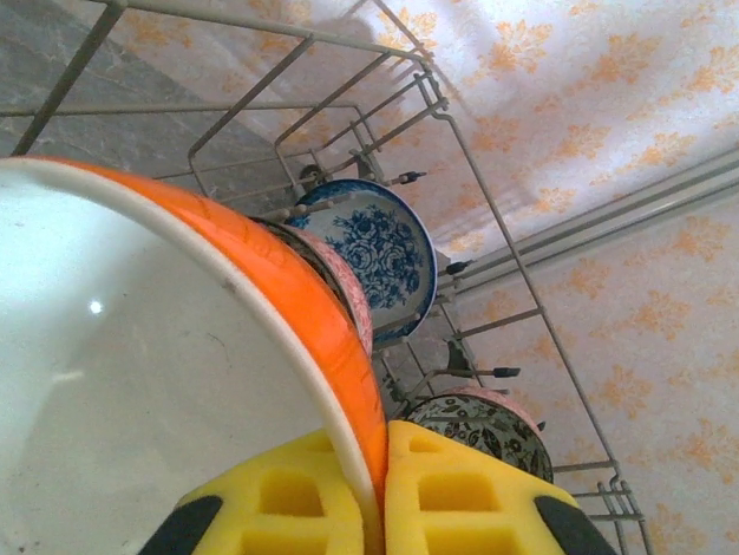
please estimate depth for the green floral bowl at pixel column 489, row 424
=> It's about 349mm away.
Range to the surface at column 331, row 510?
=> 61mm from the camera.
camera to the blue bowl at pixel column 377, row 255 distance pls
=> Roughly 342mm.
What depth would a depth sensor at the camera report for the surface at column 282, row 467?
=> The surface at column 282, row 467 sits about 73mm away.
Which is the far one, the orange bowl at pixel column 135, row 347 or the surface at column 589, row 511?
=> The surface at column 589, row 511 is the more distant one.
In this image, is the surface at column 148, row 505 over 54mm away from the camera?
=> Yep.
